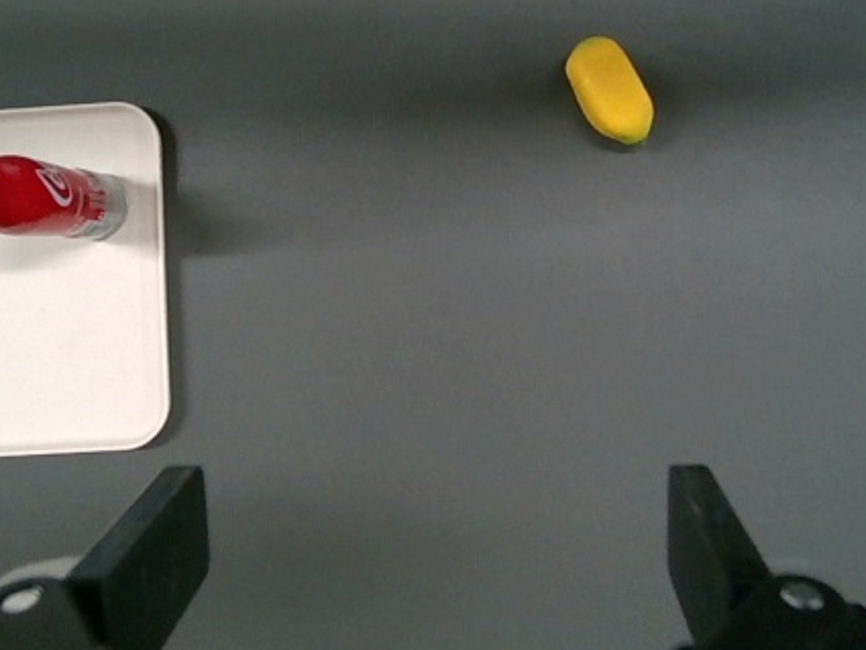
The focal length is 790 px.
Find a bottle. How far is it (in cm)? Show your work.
Pixel: (13, 194)
Edge pixels: (10, 233), (15, 156)
Span in pixels = sqrt((15 - 10)**2 + (233 - 156)**2) = 77 px
True span ~ 4.9 cm
Distance = focal length * true span / span in pixels = 790 * 4.9 / 77 = 50.3 cm
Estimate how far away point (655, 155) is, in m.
0.612
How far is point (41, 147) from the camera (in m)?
0.616
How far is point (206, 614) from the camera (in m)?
0.592
